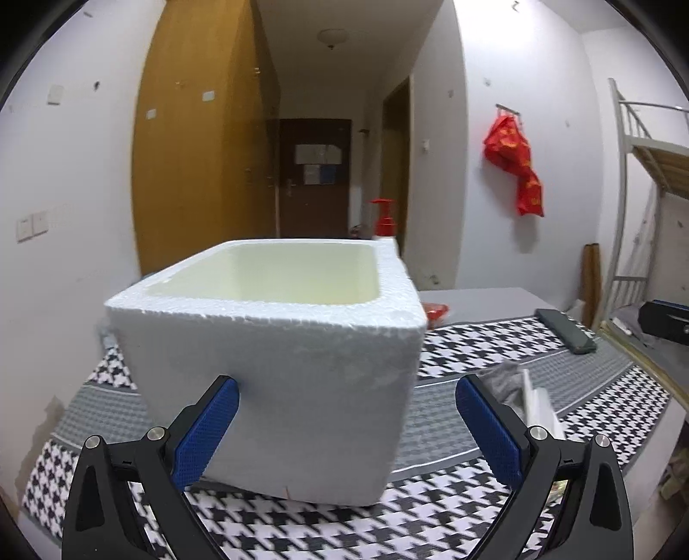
> I'd like the distance from the camera to pixel (x=380, y=141). Reply in plain English.
The camera is 255cm from pixel (x=380, y=141).
> What's the distance from my viewpoint to pixel (x=451, y=163)? Reply in plain English.
Close to 132cm.
> Which has the lower depth value, pixel (x=414, y=106) or pixel (x=423, y=362)? Reply in plain English.
Pixel (x=423, y=362) is closer to the camera.
